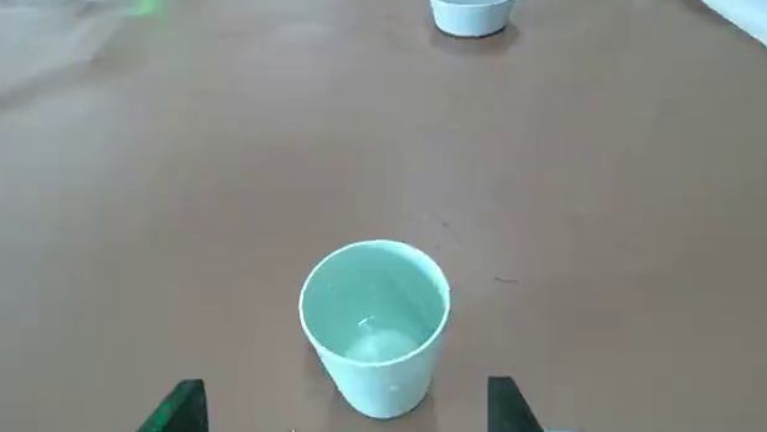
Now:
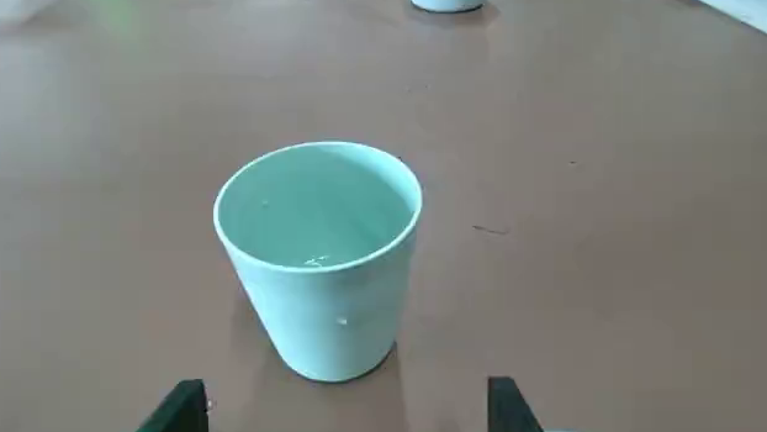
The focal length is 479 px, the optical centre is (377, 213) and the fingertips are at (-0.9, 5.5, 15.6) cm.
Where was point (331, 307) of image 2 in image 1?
[387, 381]
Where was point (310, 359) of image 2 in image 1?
[369, 406]
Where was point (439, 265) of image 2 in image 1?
[465, 316]
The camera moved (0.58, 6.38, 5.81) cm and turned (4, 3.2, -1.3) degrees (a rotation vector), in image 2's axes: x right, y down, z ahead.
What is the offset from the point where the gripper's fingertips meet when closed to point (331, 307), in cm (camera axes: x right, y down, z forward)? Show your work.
Match in image 1: (387, 381)
Lens distortion: small
With the camera's turn undone = (387, 381) rotated by (-4, -3.2, 1.3) degrees = (356, 420)
Disparity in y = 420 - 307 = 113 px
Pixels from centre = 420 - 213 = 207 px
Depth = (focal length · move down - pixels from centre · move ahead) / disparity = (479 · 6.38 - 207 · 5.81) / 113 = (3056.02 - 1202.67) / 113 = 1853.35 / 113 = 16.4 cm
Right of the camera = (x - centre x) · depth / focal length = (331 - 377) · 16.4 / 479 = -1.6 cm
Down from the camera = (y - centre y) · depth / focal length = (307 - 213) · 16.4 / 479 = 3.2 cm
Offset = (right, down, depth) - fingertips = (-1.6, 3.2, 16.4) - (-0.9, 5.5, 15.6) = (-0.7, -2.3, 0.8) cm
If I closed now, would that point be between the fingertips? no
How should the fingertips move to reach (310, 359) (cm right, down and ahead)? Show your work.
Match in image 1: (369, 406)
Lens distortion: small
With the camera's turn undone = (369, 406) rotated by (-4, -3.2, 1.3) degrees = (337, 446)
Disparity in y = 446 - 359 = 87 px
Pixels from centre = 446 - 213 = 233 px
Depth = (focal length · move down - pixels from centre · move ahead) / disparity = (479 · 6.38 - 233 · 5.81) / 87 = (3056.02 - 1353.73) / 87 = 1702.29 / 87 = 19.6 cm
Right of the camera = (x - centre x) · depth / focal length = (310 - 377) · 19.6 / 479 = -2.7 cm
Down from the camera = (y - centre y) · depth / focal length = (359 - 213) · 19.6 / 479 = 6.0 cm
Offset = (right, down, depth) - fingertips = (-2.7, 6.0, 19.6) - (-0.9, 5.5, 15.6) = (-1.8, 0.5, 4.0) cm
If I closed now, would that point be between the fingertips? no
